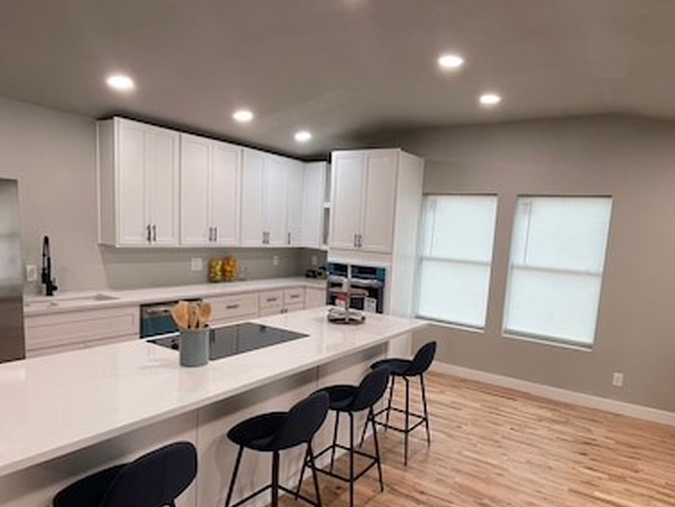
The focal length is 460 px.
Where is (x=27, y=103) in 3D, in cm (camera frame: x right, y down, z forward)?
(-246, -117, 393)

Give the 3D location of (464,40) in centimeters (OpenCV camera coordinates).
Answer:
(72, -117, 265)

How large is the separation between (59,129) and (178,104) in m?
1.06

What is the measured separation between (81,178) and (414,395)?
12.2 feet

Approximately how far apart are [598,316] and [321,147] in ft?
12.0

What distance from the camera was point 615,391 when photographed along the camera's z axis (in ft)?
13.7

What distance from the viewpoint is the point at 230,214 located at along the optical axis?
17.0 ft

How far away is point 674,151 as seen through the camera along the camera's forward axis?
3959 mm

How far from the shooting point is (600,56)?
9.11 feet

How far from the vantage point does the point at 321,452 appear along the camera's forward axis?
9.61ft

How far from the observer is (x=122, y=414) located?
1.58m

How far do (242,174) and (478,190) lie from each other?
8.55ft

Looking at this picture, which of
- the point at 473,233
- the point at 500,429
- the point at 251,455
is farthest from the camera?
the point at 473,233

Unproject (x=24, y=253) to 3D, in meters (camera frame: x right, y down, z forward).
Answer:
(-2.55, 0.03, 3.90)

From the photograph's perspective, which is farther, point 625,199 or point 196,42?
point 625,199

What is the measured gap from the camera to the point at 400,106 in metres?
4.21

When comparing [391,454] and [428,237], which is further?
[428,237]

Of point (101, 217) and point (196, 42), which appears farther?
point (101, 217)

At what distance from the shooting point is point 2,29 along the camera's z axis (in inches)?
105

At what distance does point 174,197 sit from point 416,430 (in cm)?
316

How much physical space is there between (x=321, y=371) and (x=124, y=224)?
247 centimetres

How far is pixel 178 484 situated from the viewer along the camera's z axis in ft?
5.25

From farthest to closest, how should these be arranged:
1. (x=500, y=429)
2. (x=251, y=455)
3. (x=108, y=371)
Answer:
(x=500, y=429), (x=251, y=455), (x=108, y=371)
